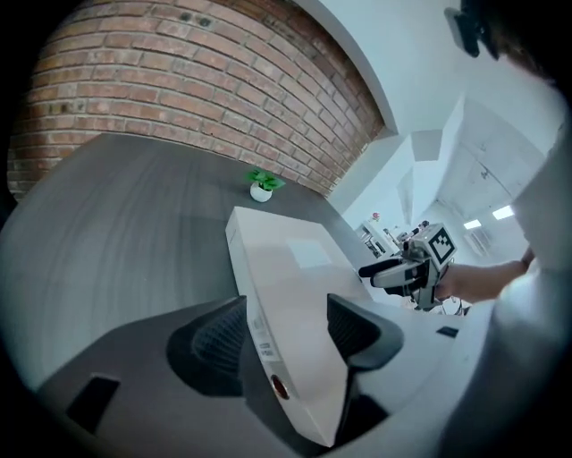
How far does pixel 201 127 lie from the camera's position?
385mm

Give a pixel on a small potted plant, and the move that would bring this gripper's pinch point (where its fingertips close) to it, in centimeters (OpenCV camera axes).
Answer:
[262, 184], offset (-7.1, -17.2, 23.3)

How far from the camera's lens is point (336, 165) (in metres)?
0.815

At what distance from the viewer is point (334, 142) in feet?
2.223

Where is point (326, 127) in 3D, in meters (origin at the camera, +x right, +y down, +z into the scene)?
(0.211, -0.533, 0.588)

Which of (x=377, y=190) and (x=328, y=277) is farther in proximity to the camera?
(x=377, y=190)

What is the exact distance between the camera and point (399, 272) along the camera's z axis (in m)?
0.186

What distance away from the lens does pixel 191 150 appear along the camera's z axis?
0.395m

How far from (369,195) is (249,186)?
34.42 inches

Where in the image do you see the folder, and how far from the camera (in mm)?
[295, 286], 163 mm

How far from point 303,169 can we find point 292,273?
70.4 cm

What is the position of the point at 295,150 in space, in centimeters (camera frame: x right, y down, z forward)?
(4.8, -40.4, 63.1)

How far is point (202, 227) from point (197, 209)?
5.0 cm

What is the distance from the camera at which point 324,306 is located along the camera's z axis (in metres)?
0.164

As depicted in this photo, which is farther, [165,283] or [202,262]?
[202,262]

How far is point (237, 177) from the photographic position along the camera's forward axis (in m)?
0.425

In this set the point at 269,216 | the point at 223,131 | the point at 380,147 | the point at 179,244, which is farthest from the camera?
the point at 380,147

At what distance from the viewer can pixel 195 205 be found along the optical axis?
0.243 metres

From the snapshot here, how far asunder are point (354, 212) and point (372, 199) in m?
0.185
